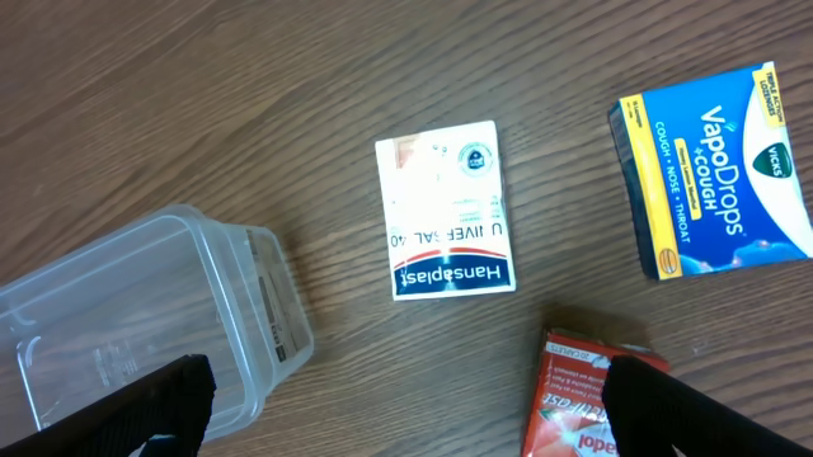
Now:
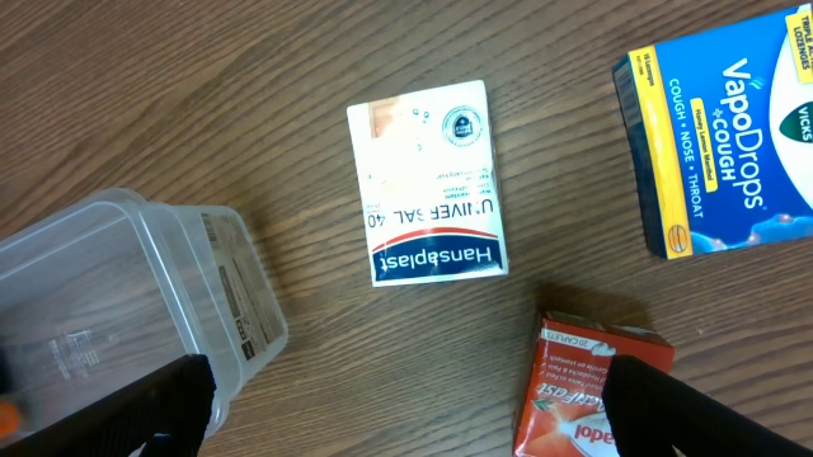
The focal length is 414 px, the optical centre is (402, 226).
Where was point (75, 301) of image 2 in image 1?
[119, 312]
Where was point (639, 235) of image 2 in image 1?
[635, 260]
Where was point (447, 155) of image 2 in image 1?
[462, 184]
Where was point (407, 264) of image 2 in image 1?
[424, 280]
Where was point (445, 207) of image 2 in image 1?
[459, 230]
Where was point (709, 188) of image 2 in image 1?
[694, 216]
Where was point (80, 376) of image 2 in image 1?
[119, 383]
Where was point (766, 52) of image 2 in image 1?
[737, 101]
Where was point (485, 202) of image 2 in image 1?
[495, 225]
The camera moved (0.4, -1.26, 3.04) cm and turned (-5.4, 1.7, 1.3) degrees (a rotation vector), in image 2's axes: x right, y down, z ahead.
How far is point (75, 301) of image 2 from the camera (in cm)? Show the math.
Same point in image 1: (119, 312)
Lens distortion: small
With the camera's turn undone = (119, 312) rotated by (5.4, -1.7, -1.3) degrees = (107, 280)
Shift in x = 107 - 75 = 32 px
Pixels from centre = 107 - 402 = -295 px
Depth = (focal length * move right - pixels from centre * move ahead) / shift = (414 * 0.4 - (-295) * 3.04) / 32 = (165.6 - (-896.8)) / 32 = 1062.4 / 32 = 33.2 cm
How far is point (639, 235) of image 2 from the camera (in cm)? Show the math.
Same point in image 1: (635, 260)
Lens distortion: small
With the camera's turn undone = (635, 260) rotated by (5.4, -1.7, -1.3) degrees = (619, 216)
Shift in x = 619 - 639 = -20 px
Pixels from centre = 619 - 402 = 217 px
Depth = (focal length * move right - pixels from centre * move ahead) / shift = (414 * 0.4 - 217 * 3.04) / (-20) = (165.6 - 659.68) / (-20) = -494.08 / (-20) = 24.7 cm
